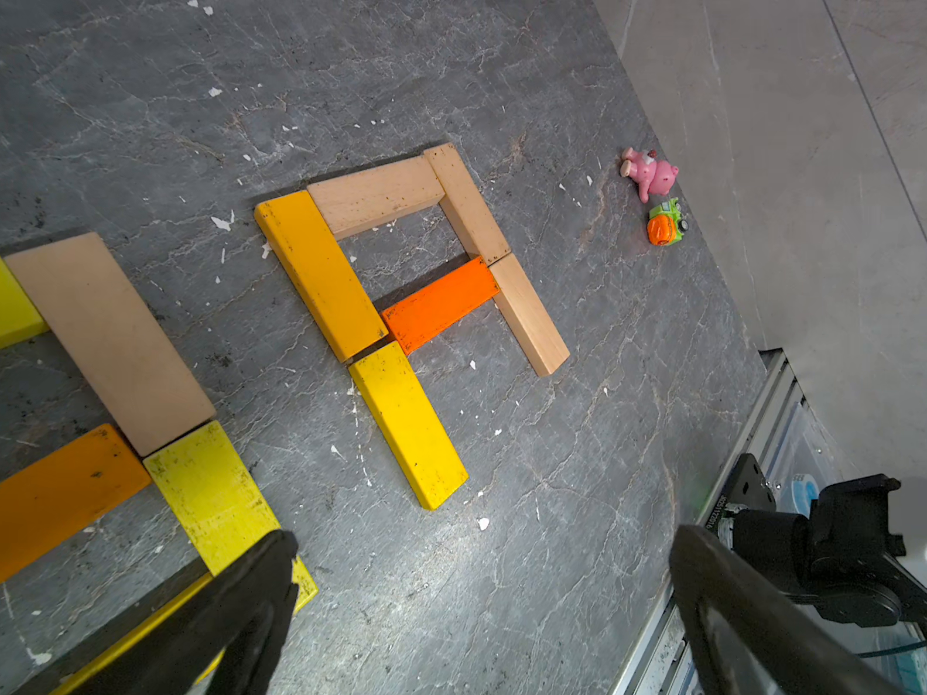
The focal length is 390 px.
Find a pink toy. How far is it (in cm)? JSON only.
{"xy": [649, 173], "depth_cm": 43.7}
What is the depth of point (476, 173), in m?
0.32
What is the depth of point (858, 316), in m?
0.50
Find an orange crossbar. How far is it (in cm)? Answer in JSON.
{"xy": [442, 305], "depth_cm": 25.8}
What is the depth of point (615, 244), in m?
0.41
